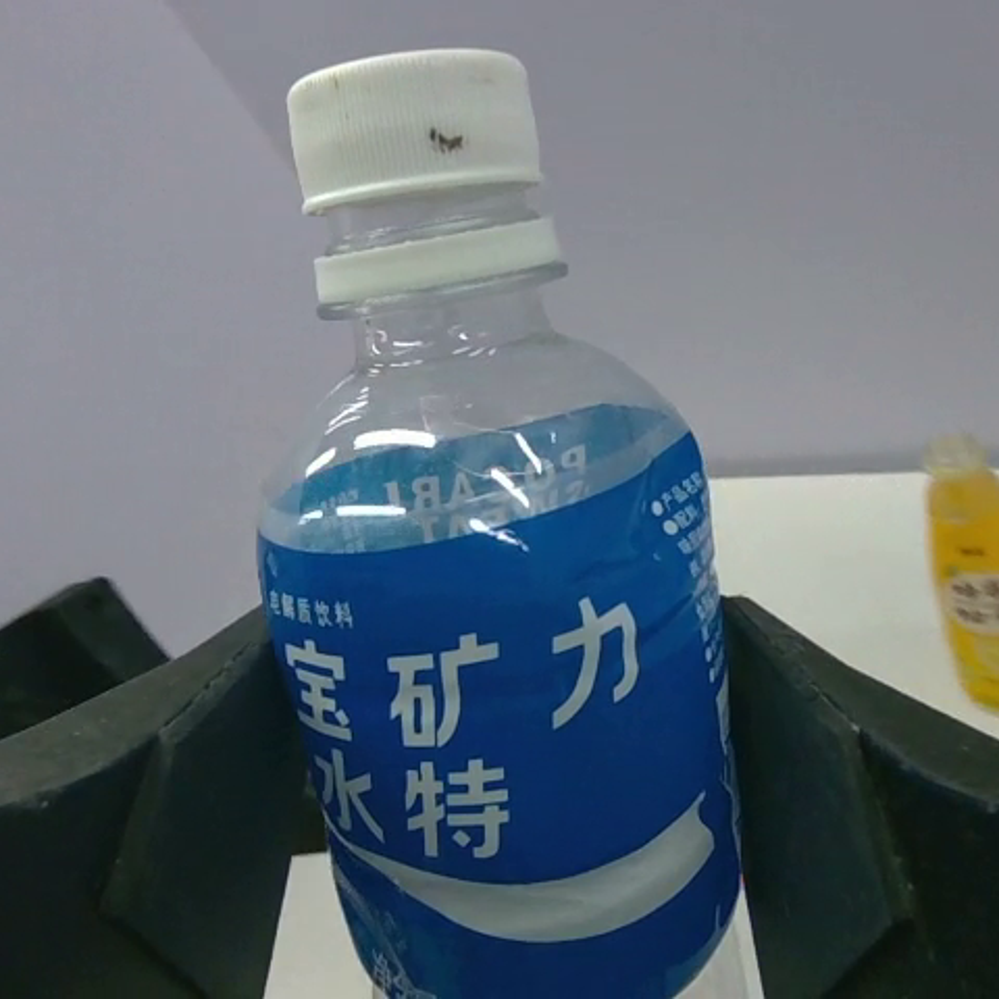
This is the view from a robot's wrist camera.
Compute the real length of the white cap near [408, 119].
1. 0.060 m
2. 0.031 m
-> 2. 0.031 m
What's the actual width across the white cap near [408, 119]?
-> 0.016 m
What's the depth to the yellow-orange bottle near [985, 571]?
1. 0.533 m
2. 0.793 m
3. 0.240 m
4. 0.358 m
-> 1. 0.533 m
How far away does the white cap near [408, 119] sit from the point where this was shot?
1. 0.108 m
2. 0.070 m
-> 1. 0.108 m
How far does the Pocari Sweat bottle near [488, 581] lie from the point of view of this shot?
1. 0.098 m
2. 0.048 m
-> 1. 0.098 m
